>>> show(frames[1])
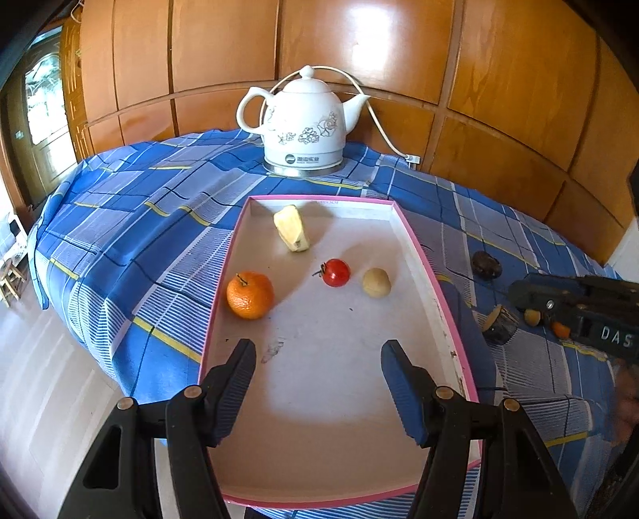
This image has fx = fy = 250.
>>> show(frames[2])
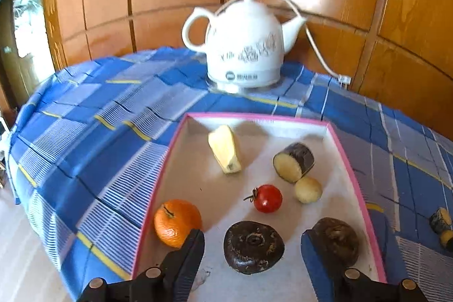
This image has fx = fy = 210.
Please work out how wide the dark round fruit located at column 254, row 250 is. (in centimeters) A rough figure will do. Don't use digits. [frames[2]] Four centimetres
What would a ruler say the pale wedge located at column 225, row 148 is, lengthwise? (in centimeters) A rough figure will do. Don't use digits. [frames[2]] Five centimetres
